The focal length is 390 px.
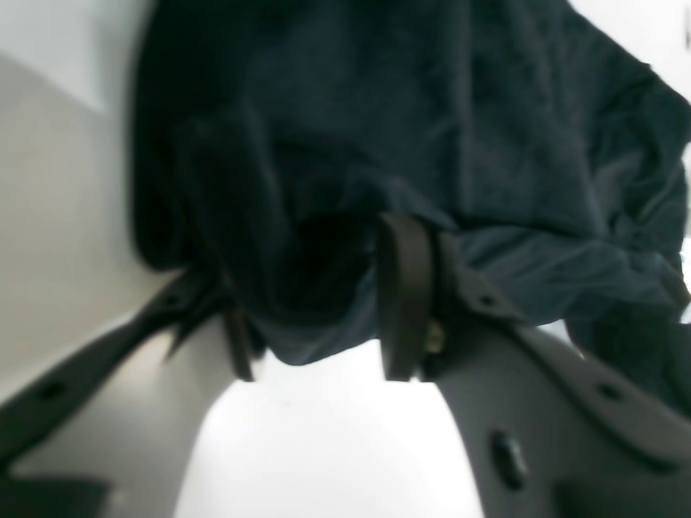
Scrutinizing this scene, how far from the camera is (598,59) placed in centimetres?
23.8

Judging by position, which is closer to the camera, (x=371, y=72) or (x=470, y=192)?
(x=371, y=72)

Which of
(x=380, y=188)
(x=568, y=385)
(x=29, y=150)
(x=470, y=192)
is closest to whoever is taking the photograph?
(x=568, y=385)

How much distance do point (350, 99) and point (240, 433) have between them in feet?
0.364

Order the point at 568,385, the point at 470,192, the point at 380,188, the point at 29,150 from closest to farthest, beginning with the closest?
the point at 568,385, the point at 29,150, the point at 380,188, the point at 470,192

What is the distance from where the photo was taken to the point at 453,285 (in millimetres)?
86

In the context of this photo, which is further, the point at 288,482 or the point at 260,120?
the point at 288,482

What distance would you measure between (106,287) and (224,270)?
0.030 metres

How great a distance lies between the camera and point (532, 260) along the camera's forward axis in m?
0.208

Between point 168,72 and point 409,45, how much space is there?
0.069m

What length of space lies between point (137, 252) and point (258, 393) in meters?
0.061

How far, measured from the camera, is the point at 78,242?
90 mm

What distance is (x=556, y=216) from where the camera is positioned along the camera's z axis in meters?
0.205

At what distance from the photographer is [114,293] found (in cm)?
9.7

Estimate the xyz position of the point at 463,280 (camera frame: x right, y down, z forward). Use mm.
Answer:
(26, 5, 88)

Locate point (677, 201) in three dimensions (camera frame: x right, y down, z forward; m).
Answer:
(0.311, -0.054, 0.370)

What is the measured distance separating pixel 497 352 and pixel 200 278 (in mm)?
68

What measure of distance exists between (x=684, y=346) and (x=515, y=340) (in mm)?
341

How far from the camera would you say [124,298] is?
0.098 m

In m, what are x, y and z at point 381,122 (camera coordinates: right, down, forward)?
(0.011, -0.043, 0.125)

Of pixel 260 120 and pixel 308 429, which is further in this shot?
pixel 308 429

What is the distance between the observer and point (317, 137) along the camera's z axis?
111mm

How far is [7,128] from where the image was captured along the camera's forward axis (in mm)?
80
